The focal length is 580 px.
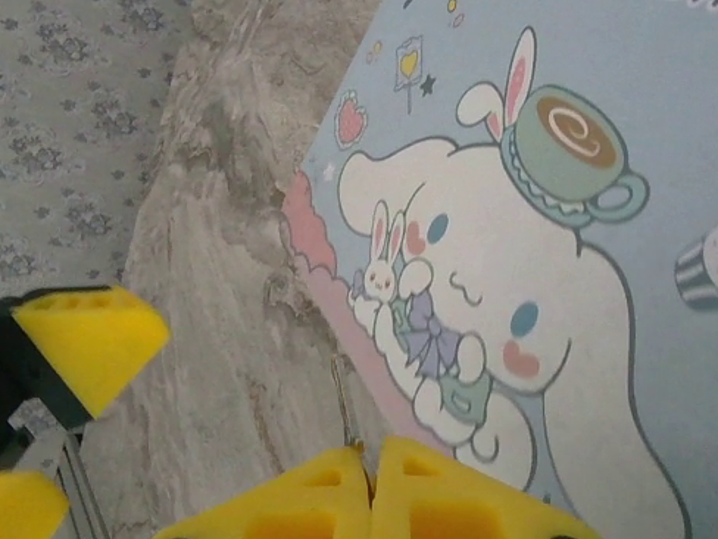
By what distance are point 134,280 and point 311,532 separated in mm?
534

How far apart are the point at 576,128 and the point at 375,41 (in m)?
0.082

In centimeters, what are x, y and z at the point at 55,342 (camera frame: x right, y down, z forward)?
(-11.4, 2.7, 21.6)

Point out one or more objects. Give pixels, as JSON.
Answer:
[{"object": "thin key", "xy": [342, 404]}]

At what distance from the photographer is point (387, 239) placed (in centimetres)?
15.5

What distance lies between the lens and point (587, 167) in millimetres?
111

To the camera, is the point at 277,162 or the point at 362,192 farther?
the point at 277,162

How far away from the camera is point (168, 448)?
0.435 metres

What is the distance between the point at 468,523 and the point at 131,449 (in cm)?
48.8

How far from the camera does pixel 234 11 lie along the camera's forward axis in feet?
1.527

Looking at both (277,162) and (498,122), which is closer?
(498,122)

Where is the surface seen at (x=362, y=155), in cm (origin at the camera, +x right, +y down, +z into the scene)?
(0.1, -3.4, 17.1)

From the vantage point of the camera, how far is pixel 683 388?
0.300 ft

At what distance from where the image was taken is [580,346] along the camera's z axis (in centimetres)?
10.6

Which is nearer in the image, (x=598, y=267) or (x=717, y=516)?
(x=717, y=516)

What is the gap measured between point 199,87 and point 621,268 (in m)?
0.470

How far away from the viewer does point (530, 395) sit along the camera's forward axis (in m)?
0.113

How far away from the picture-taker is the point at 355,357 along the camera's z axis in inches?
6.25
